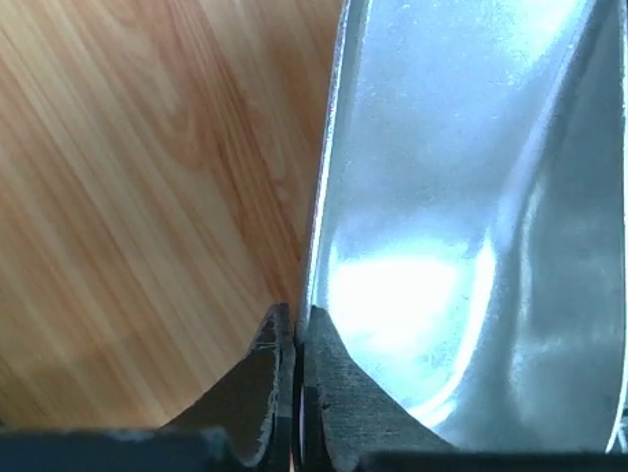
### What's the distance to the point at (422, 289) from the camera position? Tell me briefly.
Depth: 15.7 centimeters.

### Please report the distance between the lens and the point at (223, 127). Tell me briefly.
Looks like 15.6 centimeters.

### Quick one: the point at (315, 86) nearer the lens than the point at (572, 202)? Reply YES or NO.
NO

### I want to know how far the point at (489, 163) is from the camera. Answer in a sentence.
The point at (489, 163) sits about 14.4 centimeters away.

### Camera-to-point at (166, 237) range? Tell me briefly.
Close to 16.3 centimeters.

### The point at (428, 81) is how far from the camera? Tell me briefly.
Somewhere near 13.7 centimeters.

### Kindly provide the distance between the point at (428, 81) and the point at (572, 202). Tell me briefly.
4.2 centimeters

